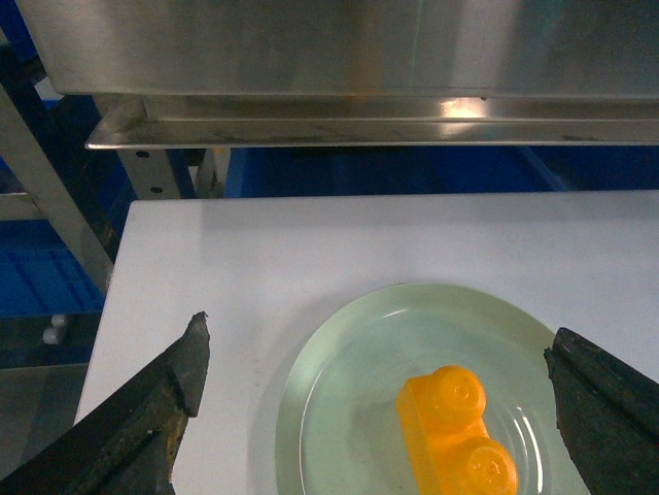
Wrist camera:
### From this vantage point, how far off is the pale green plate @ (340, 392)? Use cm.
23.2

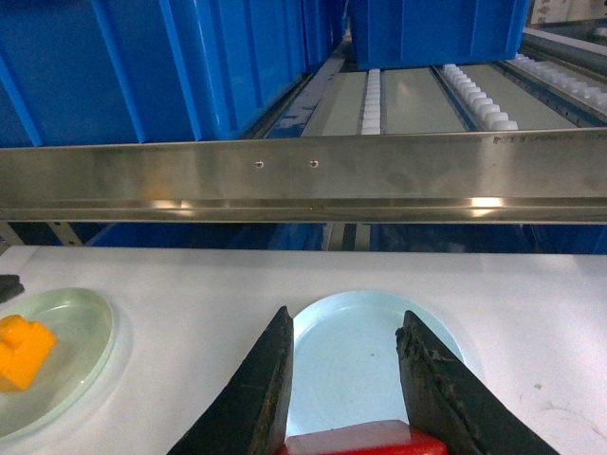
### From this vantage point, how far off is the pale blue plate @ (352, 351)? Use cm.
38.4

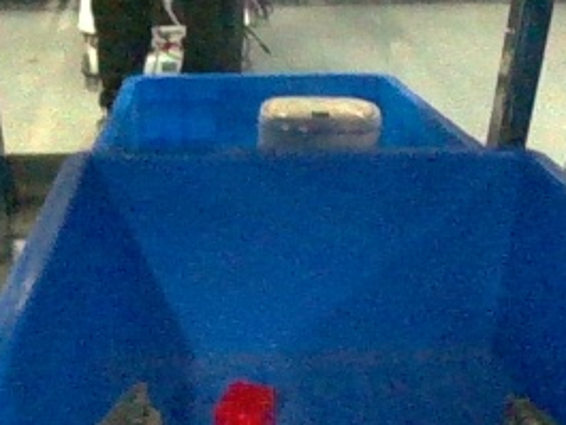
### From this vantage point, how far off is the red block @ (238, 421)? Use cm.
56.8

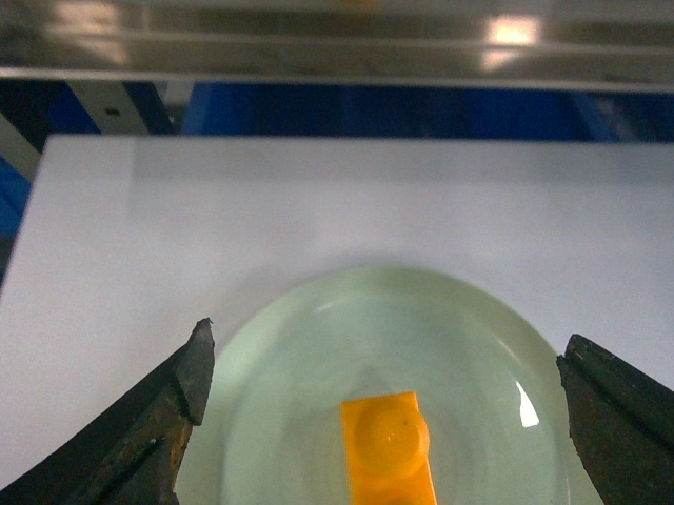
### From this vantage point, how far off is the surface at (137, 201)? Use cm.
24.5

